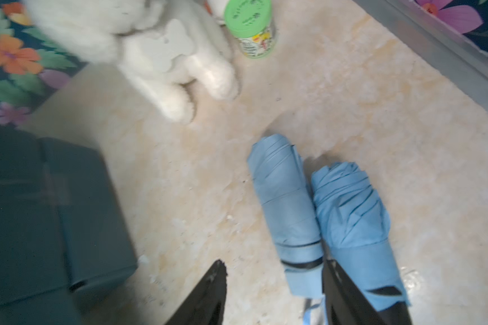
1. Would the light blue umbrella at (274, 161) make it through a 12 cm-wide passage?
yes
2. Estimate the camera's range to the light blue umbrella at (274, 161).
Measured from the camera, the light blue umbrella at (274, 161) is 21 cm away.
